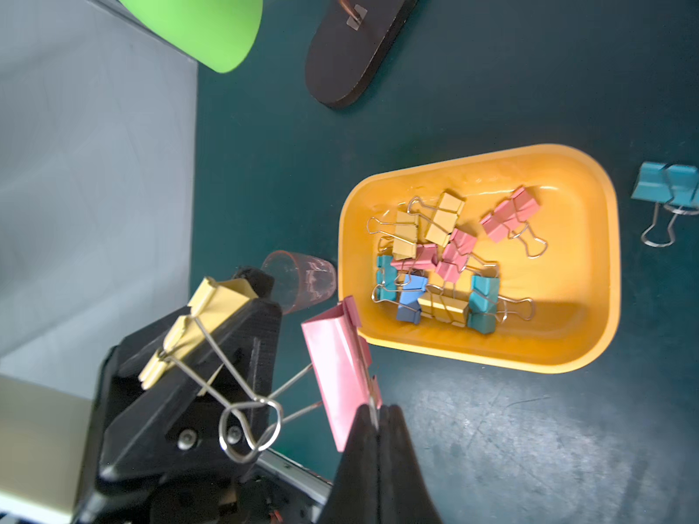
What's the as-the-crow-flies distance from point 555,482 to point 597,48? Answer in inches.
Best guess: 14.7 inches.
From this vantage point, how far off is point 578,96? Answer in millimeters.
Point 578,96 sits about 256 millimeters away.
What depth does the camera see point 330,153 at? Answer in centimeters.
About 43.1 centimeters.
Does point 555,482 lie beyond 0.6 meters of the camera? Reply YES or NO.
NO.
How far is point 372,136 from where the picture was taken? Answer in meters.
Maybe 0.389 meters.
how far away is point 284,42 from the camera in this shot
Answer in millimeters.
The depth is 502 millimeters.
